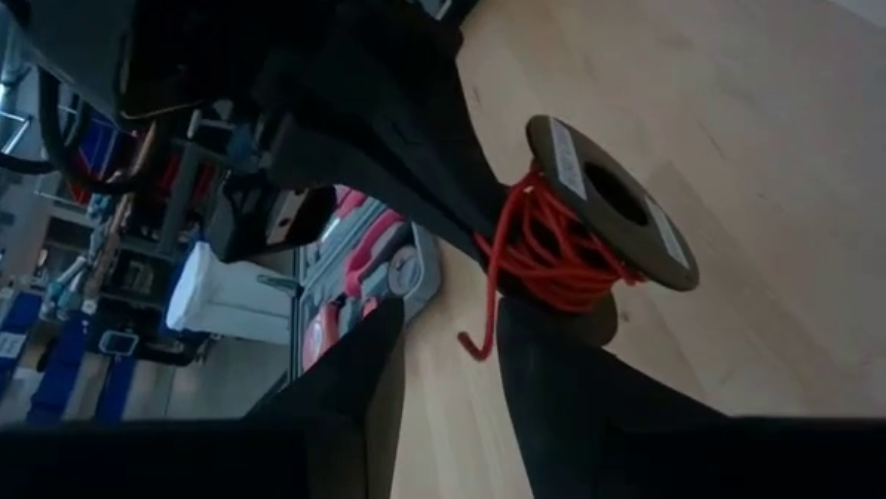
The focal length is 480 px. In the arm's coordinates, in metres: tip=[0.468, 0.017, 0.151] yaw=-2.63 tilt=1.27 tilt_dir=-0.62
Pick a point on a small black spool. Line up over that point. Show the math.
Small black spool: pixel (594, 184)
Where the gripper would land: (763, 436)
Error right in the image: about 0.022 m (as if seen from straight overhead; perspective puts the point's pixel left of the landing spot)
Error up in the image: about 0.048 m
Image right, in the arm's axes = (cos(yaw), sin(yaw)) = (cos(-2.63), sin(-2.63)) = (-0.872, -0.490)
Image up, in the arm's axes = (-sin(yaw), cos(yaw)) = (0.490, -0.872)
Move = error right * image right + error up * image up = 0.022 * (-0.872, -0.490) + 0.048 * (0.490, -0.872) = (0.004, -0.053) m
New position = tip + move = (0.468, 0.017) + (0.004, -0.053) = (0.472, -0.036) m
Distance to move = sqrt(0.004^2 + (-0.053)^2) = 0.053 m
Lined up before moving (within 0.02 m)? 0.053 >= 0.02, so no
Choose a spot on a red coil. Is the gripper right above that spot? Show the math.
Red coil: pixel (564, 281)
Where the gripper would land: (763, 436)
Error right in the image: about 0.006 m (as if seen from straight overhead; perspective puts the point's pixel left of the landing spot)
Error up in the image: about 0.022 m
Image right, in the arm's axes = (cos(yaw), sin(yaw)) = (cos(-2.63), sin(-2.63)) = (-0.872, -0.490)
Image up, in the arm's axes = (-sin(yaw), cos(yaw)) = (0.490, -0.872)
Move = error right * image right + error up * image up = 0.006 * (-0.872, -0.490) + 0.022 * (0.490, -0.872) = (0.006, -0.022) m
New position = tip + move = (0.468, 0.017) + (0.006, -0.022) = (0.474, -0.005) m
Distance to move = sqrt(0.006^2 + (-0.022)^2) = 0.023 m
Lined up (within 0.02 m)? 0.023 >= 0.02, so no
